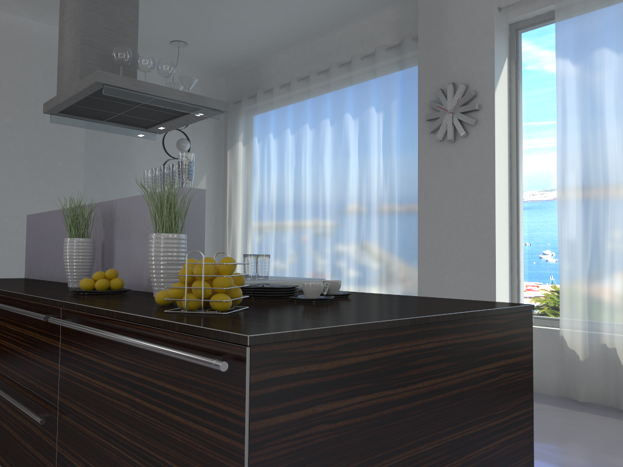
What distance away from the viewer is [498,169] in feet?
14.3

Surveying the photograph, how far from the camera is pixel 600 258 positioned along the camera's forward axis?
3.81 meters

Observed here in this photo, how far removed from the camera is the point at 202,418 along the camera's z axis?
1193 millimetres

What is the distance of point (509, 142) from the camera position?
4495mm

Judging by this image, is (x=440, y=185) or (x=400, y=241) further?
(x=400, y=241)

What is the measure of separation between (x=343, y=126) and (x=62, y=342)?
4.31 meters

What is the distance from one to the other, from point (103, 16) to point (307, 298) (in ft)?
8.55

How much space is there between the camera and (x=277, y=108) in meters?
6.46

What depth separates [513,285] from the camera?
14.5 ft

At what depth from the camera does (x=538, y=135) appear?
172 inches

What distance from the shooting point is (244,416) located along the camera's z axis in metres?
1.08

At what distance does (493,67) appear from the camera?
437 cm

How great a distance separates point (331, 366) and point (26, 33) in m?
5.07

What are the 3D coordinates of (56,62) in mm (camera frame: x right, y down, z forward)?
(-2433, -1627, 5144)

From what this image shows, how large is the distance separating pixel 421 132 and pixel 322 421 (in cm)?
399

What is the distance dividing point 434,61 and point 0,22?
12.8 feet

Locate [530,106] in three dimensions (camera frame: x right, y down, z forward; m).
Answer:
(1.79, -1.04, 4.42)

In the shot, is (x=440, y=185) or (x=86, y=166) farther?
(x=86, y=166)

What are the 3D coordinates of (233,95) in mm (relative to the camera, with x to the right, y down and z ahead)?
(-1054, -1872, 7329)

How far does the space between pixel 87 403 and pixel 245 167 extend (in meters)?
5.40

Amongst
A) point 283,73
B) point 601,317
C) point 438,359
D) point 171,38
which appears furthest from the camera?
point 283,73

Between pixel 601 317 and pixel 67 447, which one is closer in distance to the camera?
pixel 67 447

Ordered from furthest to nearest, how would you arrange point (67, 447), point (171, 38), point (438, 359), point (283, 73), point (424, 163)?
point (283, 73)
point (171, 38)
point (424, 163)
point (67, 447)
point (438, 359)
